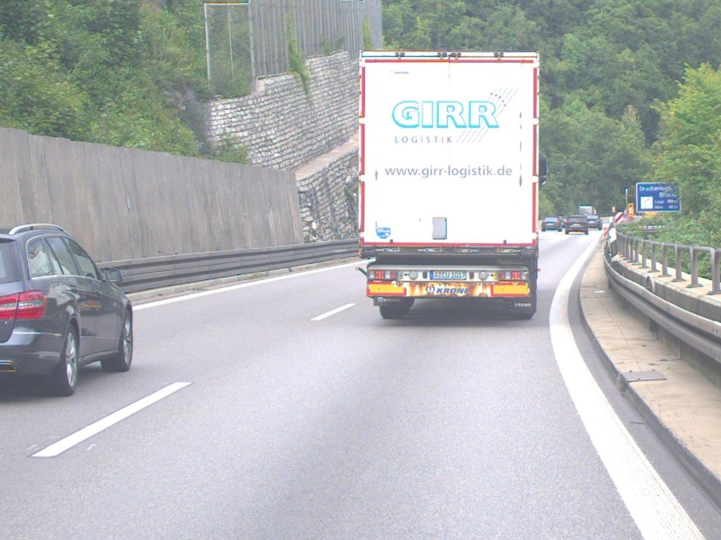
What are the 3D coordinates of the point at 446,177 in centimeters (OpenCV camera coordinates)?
(117, -126, 2734)

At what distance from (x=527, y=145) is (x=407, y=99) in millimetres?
1770

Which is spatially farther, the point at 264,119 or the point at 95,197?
the point at 264,119

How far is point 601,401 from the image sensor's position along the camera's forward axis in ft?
56.1

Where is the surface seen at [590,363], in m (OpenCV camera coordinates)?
(2.50, 1.02, 21.60)

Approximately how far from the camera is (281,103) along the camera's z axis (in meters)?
67.4

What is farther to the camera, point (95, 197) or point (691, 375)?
point (95, 197)

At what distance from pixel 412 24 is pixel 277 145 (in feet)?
128

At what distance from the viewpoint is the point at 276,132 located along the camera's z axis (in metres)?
66.2

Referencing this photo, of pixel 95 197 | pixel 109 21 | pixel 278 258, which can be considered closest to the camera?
pixel 95 197

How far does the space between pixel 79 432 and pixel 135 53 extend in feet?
145

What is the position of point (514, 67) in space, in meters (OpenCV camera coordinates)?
(2.12, -2.76, 27.21)

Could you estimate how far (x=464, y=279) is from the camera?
27.7m

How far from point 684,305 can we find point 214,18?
4895 centimetres

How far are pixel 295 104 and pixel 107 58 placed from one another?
18669mm

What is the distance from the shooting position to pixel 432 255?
27446mm

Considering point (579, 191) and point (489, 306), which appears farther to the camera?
point (489, 306)

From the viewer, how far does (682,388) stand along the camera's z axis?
1672cm

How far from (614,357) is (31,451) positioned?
10.6 metres

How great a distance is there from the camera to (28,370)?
15.4 meters

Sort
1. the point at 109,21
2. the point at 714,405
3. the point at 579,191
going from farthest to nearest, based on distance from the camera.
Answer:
the point at 109,21
the point at 579,191
the point at 714,405

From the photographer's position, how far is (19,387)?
51.8 ft

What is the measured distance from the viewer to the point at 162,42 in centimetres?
5841
